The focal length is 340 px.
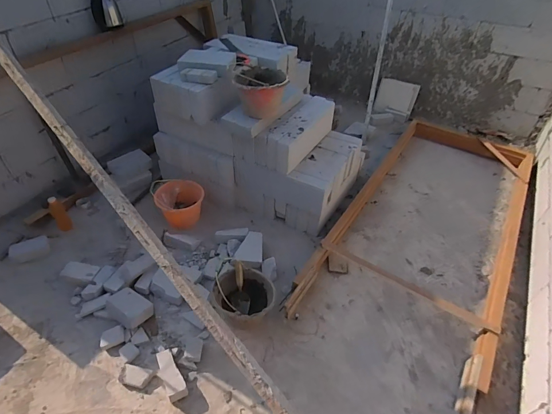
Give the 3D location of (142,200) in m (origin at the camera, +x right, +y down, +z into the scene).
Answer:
(-0.817, -0.037, 2.027)

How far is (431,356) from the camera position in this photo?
5.109ft

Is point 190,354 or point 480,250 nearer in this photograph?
point 190,354

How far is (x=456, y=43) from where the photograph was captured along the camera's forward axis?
2420 millimetres

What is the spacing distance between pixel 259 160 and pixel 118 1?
4.333ft

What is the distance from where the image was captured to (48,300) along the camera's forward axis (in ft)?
5.417

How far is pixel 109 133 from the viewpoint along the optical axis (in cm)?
232.5

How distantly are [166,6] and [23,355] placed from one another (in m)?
2.245

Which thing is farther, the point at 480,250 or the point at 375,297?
the point at 480,250

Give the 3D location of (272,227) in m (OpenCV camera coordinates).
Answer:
(-0.027, 0.127, 2.137)

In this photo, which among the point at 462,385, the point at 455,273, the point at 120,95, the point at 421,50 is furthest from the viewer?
the point at 421,50

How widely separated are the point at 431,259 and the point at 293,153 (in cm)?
96.9

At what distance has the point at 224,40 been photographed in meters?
2.139

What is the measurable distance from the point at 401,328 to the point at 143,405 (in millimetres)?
1185

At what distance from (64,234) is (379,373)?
1.860m

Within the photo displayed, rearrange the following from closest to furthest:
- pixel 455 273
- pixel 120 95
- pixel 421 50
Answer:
pixel 455 273
pixel 120 95
pixel 421 50

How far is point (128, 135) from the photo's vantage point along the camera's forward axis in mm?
2426

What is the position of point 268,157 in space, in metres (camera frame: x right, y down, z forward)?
(-0.045, -0.267, 1.859)

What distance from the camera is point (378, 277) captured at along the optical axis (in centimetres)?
180.4

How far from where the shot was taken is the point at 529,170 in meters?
2.294

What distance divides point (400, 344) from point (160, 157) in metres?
1.727

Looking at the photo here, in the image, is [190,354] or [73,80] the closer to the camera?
[190,354]

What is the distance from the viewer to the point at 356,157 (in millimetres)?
2100
